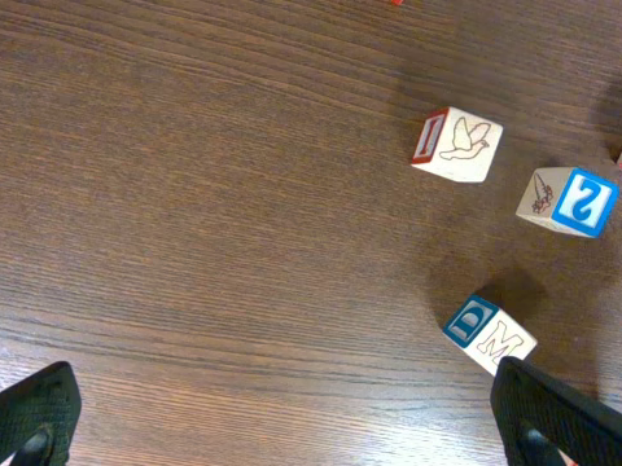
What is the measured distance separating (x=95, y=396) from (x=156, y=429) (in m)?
0.040

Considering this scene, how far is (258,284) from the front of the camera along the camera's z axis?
240mm

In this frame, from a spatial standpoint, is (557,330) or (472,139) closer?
(472,139)

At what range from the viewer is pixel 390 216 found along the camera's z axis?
24.5cm

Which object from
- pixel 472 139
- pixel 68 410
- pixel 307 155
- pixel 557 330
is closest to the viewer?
pixel 68 410

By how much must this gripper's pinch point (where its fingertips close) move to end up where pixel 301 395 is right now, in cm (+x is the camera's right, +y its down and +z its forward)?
(0.0, 6.3, 15.7)

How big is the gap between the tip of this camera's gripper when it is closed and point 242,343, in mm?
155

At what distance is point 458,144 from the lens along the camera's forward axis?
21.4 cm

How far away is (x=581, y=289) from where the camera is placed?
26.7 cm

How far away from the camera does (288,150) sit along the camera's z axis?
23.3 cm

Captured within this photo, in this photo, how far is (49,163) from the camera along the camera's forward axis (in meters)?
0.217

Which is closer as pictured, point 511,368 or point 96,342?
point 511,368

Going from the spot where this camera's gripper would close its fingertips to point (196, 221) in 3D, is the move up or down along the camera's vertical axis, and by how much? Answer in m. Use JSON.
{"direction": "up", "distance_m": 0.040}

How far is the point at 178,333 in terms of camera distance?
23.7cm

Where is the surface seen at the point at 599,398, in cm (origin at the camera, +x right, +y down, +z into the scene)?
(18.6, 10.7, 27.9)

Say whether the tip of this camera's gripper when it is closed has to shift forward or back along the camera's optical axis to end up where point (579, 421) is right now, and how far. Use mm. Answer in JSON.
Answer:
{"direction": "back", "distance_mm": 24}

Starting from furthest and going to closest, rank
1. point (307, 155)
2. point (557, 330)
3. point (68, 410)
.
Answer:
point (557, 330), point (307, 155), point (68, 410)

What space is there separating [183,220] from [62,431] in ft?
0.502

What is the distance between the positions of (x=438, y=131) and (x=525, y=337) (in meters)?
0.120

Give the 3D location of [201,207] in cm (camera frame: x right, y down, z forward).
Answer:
(-6.1, -1.4, 23.0)

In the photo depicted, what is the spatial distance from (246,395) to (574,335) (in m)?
0.207

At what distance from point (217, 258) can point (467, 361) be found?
165mm

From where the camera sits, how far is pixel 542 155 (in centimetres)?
25.3

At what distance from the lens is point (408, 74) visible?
0.237m

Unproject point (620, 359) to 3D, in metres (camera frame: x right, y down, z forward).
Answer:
(0.197, 0.081, 0.277)

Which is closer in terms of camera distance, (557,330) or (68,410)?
(68,410)

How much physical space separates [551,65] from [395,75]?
9.2 centimetres
